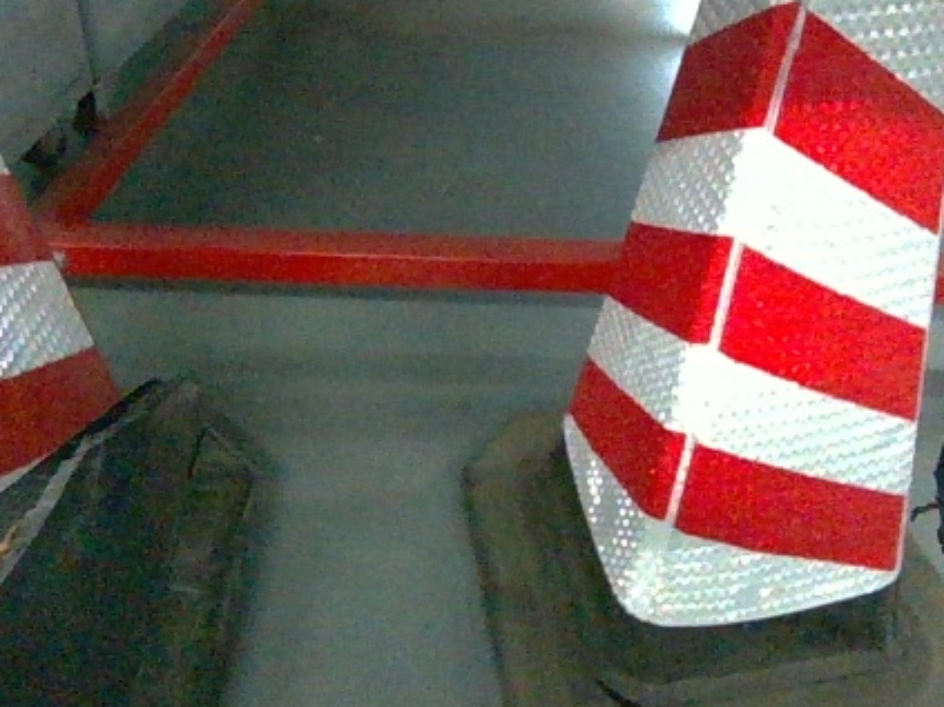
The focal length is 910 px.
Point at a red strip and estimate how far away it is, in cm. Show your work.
Pixel: (849, 114)
Opposite edges: (841, 174), (899, 82)
Apparent span = sqrt((899 - 841)^2 + (174 - 82)^2) = 109 px
Real span ≈ 5.5 cm
Depth = focal length * real span / apparent span = 910 * 5.5 / 109 = 45.9 cm
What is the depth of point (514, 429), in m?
0.84
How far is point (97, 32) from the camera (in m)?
1.30
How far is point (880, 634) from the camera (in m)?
0.64
